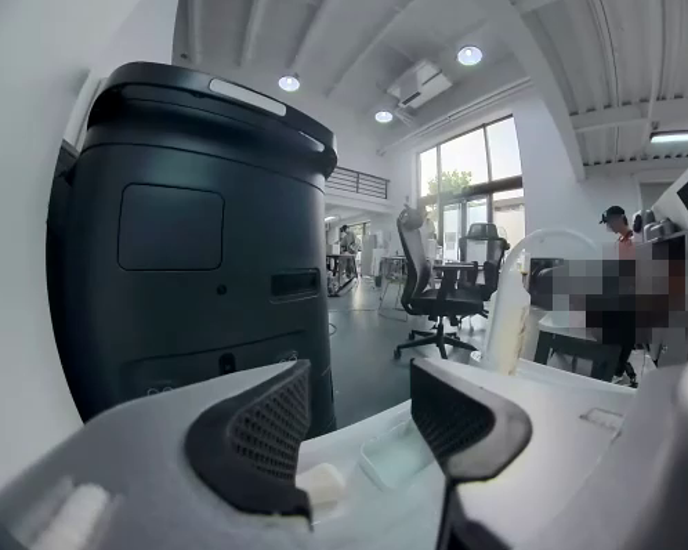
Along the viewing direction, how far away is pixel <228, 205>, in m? Looks like 0.30 m.
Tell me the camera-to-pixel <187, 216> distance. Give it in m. That's 0.26 m.
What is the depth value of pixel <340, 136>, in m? Approximately 5.22 m.
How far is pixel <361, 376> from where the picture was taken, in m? Looks like 1.30 m.
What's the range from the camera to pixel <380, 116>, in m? Approximately 4.85 m.
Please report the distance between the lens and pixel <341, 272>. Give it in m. 4.67 m or so.
